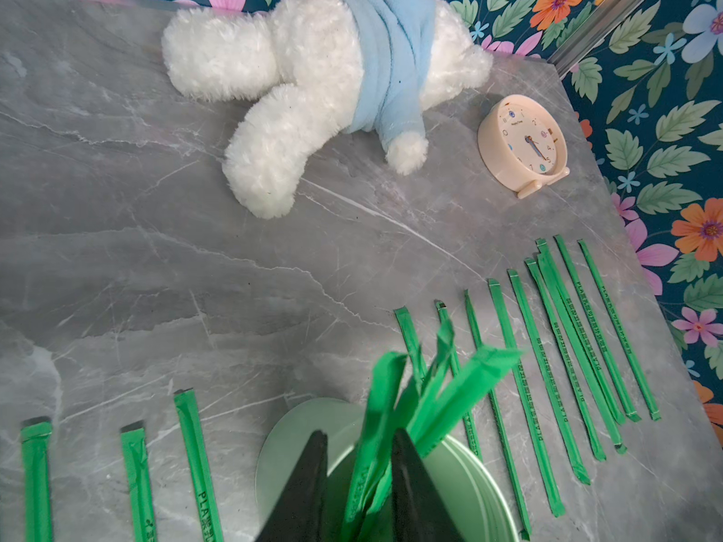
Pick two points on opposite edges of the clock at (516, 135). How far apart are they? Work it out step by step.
Real span ~ 12.4 cm
Edge pixels: (499, 101), (542, 186)
Apparent span = sqrt((542 - 499)**2 + (186 - 101)**2) = 95 px
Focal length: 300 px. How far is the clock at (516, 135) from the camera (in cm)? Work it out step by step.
Distance = focal length * real span / apparent span = 300 * 12.4 / 95 = 39.2 cm
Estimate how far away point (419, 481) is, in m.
0.071
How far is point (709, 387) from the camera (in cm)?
49.2
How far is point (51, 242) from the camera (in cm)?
22.7
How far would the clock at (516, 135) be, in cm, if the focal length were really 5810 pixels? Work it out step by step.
Distance = focal length * real span / apparent span = 5810 * 12.4 / 95 = 758.4 cm
